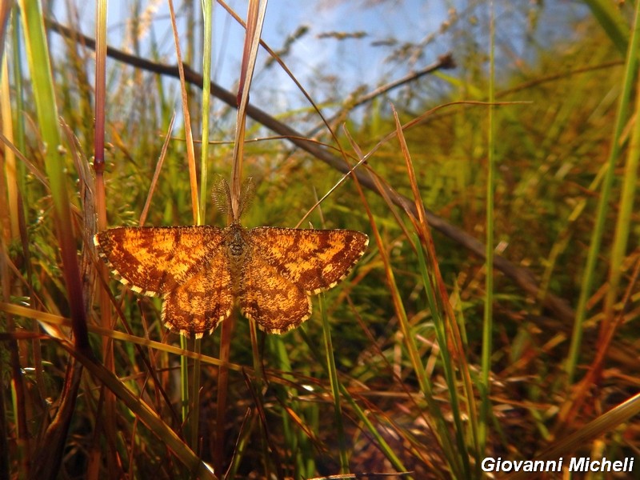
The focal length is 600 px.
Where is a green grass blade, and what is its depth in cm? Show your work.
Location: (334, 386)
Endpoints: (322, 294), (346, 473)
Apparent size = sqrt((346 - 322)^2 + (473 - 294)^2) = 181 px
Physical size ≈ 1.9 cm
Distance from the camera = focal length * physical size / apparent size = 600 * 1.9 / 181 = 6.3 cm
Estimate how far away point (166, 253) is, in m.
0.06
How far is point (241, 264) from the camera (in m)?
0.07
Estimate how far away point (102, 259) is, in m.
0.06
